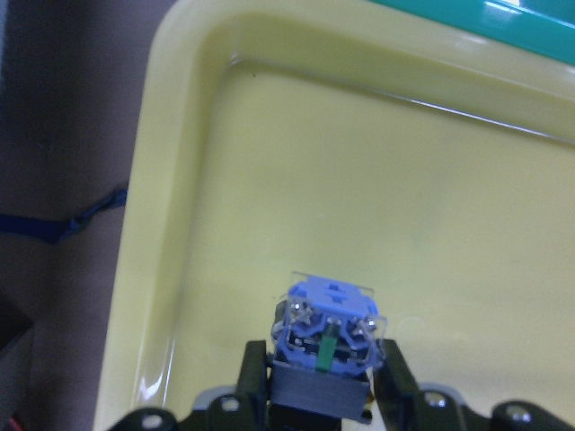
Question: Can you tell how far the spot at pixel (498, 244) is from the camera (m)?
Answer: The depth is 0.21m.

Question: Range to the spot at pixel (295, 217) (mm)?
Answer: It's roughly 188mm from the lens.

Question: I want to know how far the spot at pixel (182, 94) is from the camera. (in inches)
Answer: Depth: 6in.

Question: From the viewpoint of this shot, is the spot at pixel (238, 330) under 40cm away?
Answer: Yes

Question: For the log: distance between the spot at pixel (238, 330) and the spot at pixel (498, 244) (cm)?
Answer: About 14cm.

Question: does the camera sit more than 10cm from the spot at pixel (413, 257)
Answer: Yes

